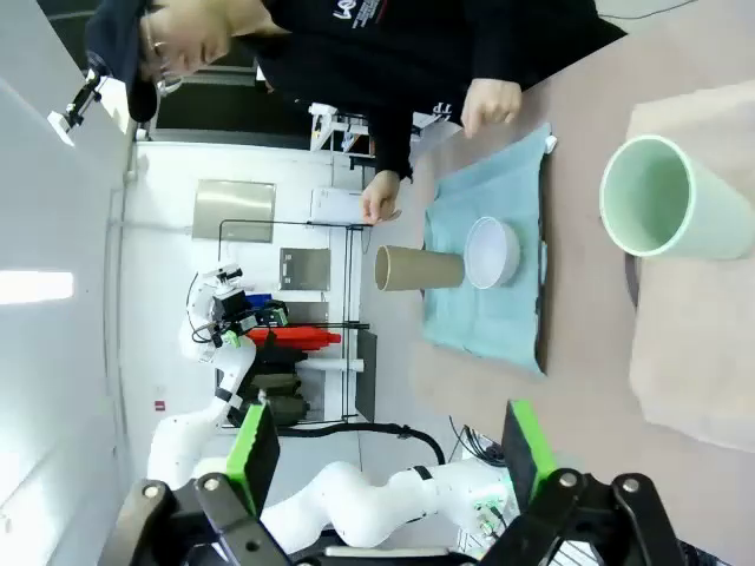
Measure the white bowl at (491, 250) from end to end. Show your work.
True size ≈ 10.9 cm
Edge pixels: (491, 217), (491, 287)
Size in the image = 287 − 217 = 70 px
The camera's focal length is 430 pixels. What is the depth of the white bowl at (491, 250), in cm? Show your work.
Depth = focal length × true size ÷ size in the image = 430 × 10.9 ÷ 70 = 67.0 cm
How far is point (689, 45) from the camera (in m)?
0.326
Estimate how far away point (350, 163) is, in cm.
467.9
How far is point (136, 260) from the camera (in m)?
3.955
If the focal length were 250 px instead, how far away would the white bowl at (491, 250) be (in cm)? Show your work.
Depth = focal length × true size ÷ size in the image = 250 × 10.9 ÷ 70 = 38.9 cm
